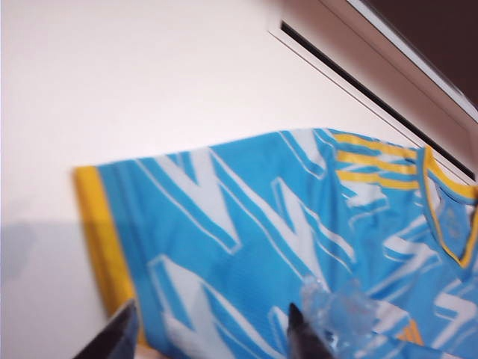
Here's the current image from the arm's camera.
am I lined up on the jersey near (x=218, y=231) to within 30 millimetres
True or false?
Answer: false
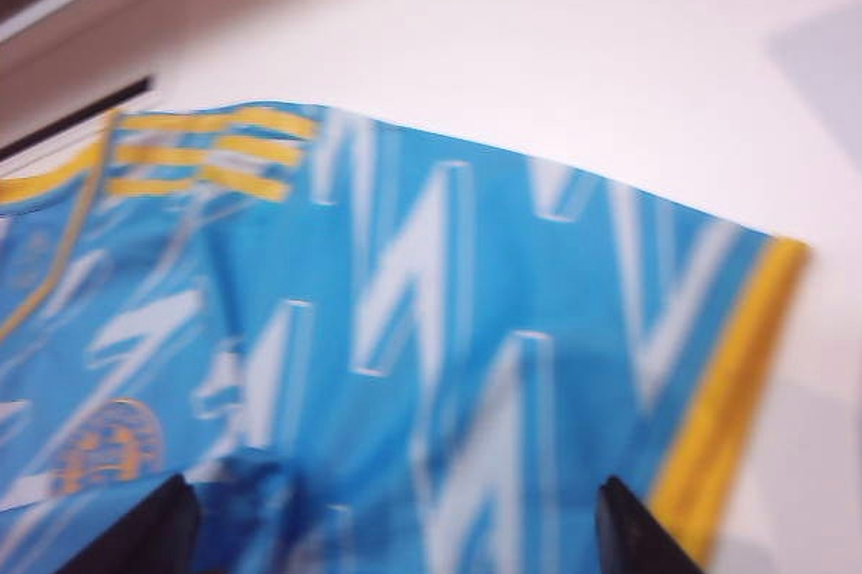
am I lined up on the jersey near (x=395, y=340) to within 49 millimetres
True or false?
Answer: false
